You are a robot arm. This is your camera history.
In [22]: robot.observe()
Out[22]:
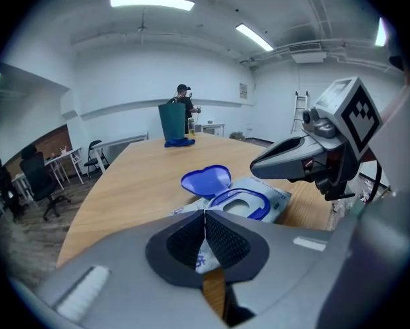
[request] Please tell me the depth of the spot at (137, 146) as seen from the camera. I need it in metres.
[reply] Close to 0.69 metres.
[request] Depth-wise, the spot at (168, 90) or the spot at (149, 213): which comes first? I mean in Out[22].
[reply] The spot at (149, 213) is nearer the lens.
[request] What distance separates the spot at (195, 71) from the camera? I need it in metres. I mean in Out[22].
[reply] Its depth is about 2.11 metres.
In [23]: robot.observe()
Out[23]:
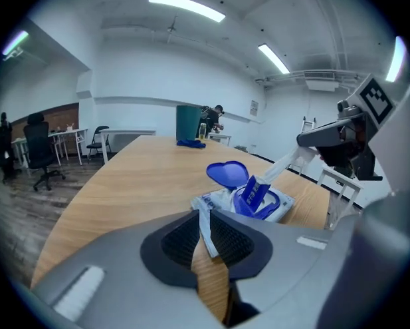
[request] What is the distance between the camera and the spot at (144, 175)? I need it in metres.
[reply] That's 0.24 metres.
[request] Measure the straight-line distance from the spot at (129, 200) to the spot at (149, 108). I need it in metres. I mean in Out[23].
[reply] That's roughly 2.70 metres.
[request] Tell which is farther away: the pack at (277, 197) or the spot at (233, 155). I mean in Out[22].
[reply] The spot at (233, 155) is the more distant one.
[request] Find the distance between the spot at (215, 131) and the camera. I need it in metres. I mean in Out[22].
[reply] 3.15 metres, roughly.
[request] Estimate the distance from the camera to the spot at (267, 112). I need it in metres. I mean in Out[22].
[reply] 3.19 metres or so.
